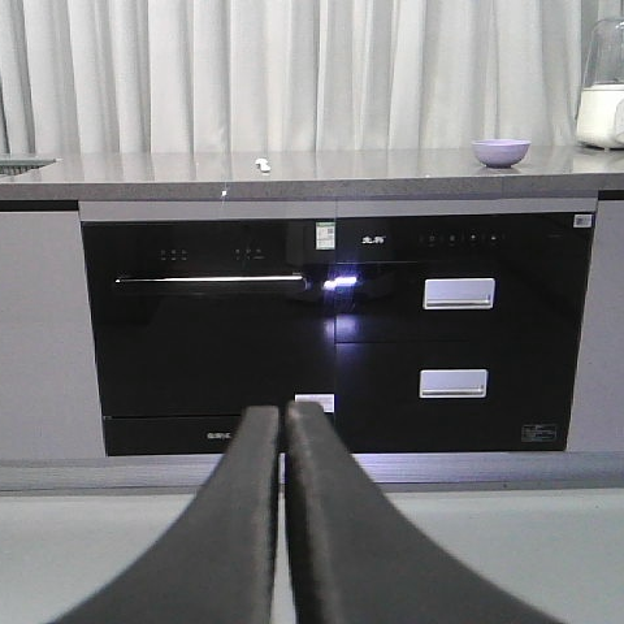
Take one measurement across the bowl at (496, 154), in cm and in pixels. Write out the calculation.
Physical span: about 11.2 cm
Endpoints: (475, 154), (525, 154)
Span in pixels = 525 - 475 = 50 px
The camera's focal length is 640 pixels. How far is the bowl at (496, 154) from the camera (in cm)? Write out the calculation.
Distance from the camera = focal length * physical span / span in pixels = 640 * 11.2 / 50 = 143.4 cm
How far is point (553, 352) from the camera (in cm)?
156.8
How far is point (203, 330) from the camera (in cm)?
154.9
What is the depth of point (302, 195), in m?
1.443
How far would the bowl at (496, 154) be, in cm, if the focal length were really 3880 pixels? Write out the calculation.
Distance from the camera = focal length * physical span / span in pixels = 3880 * 11.2 / 50 = 869.1 cm
